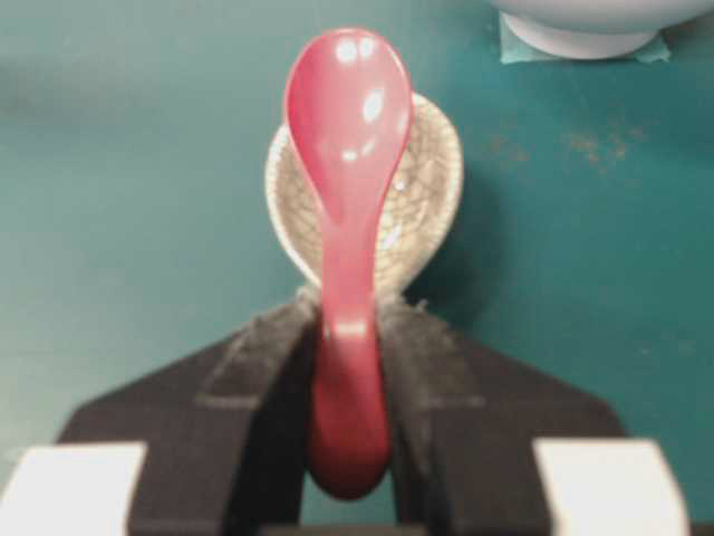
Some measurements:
- Estimate the camera's range to the surface at x=20, y=225. Report lengths in inches. Round it. Reply in plain English.
- Looking through the camera, the surface at x=20, y=225 is about 11 in away.
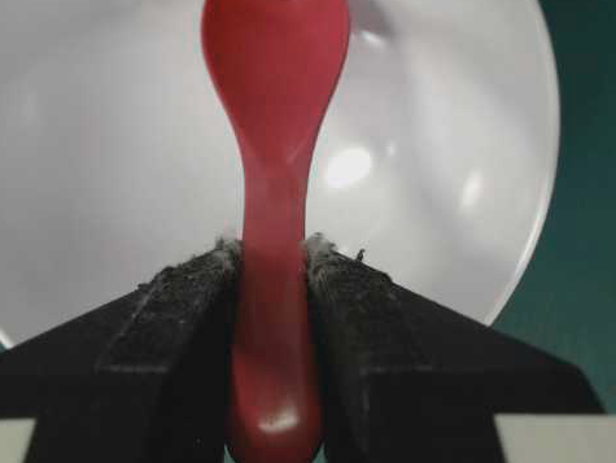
- Estimate the camera's range to the surface at x=490, y=42. Report lengths in inches. Round it. Reply in plain English.
- Looking through the camera, the surface at x=490, y=42 is about 8 in away.
